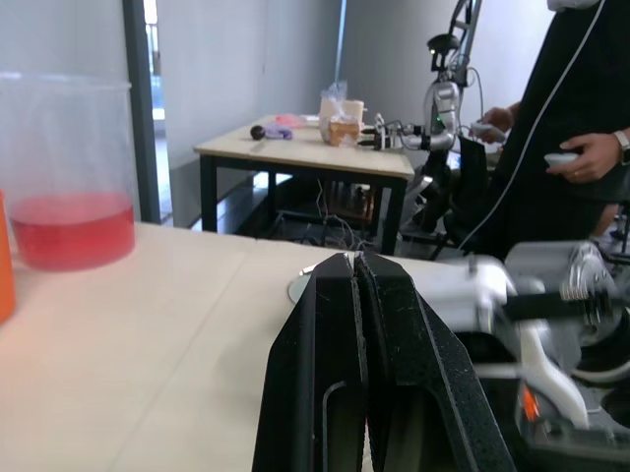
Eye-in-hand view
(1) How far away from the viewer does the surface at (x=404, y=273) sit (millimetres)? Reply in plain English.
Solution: From the lens, the surface at (x=404, y=273) is about 79 mm away.
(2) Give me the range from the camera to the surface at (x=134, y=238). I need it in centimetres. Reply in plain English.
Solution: Measured from the camera, the surface at (x=134, y=238) is 66.8 cm away.
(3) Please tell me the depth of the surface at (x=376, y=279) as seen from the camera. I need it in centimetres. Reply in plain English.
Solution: The distance between the lens and the surface at (x=376, y=279) is 7.6 cm.
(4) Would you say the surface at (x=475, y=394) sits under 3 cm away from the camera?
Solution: No
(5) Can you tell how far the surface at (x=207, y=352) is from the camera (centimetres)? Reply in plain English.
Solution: In this image, the depth of the surface at (x=207, y=352) is roughly 43.2 cm.
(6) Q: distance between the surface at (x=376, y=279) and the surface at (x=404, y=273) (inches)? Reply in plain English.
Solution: The actual distance between the surface at (x=376, y=279) and the surface at (x=404, y=273) is close to 0.3 in.
